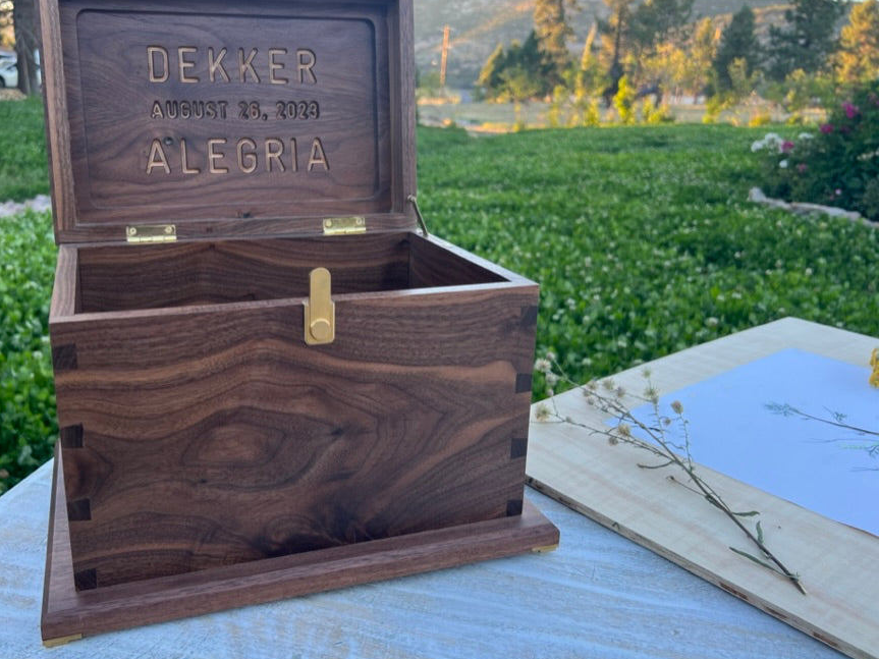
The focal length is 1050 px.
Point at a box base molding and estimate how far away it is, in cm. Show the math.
Location: (266, 573)
Endpoints: (45, 599), (558, 536)
Apparent span = √((558 - 45)² + (599 - 536)²) = 517 px
Physical span ≈ 31.4 cm
Depth = focal length · physical span / apparent span = 1050 · 31.4 / 517 = 63.8 cm
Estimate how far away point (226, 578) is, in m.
0.630
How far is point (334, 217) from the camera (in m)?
0.846
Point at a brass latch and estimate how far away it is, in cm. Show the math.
Location: (319, 309)
Endpoints: (318, 345), (321, 267)
Apparent span = √((321 - 318)² + (345 - 267)²) = 78 px
Physical span ≈ 4.5 cm
Depth = focal length · physical span / apparent span = 1050 · 4.5 / 78 = 60.6 cm
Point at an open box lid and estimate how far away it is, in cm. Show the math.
Location: (224, 102)
Endpoints: (46, 90), (411, 118)
Apparent span = √((411 - 46)² + (118 - 90)²) = 366 px
Physical span ≈ 29.3 cm
Depth = focal length · physical span / apparent span = 1050 · 29.3 / 366 = 84.1 cm
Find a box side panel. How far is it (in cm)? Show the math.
Location: (288, 428)
Endpoints: (67, 465), (527, 390)
Apparent span = √((527 - 67)² + (465 - 390)²) = 466 px
Physical span ≈ 27.7 cm
Depth = focal length · physical span / apparent span = 1050 · 27.7 / 466 = 62.4 cm
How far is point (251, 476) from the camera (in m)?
0.624
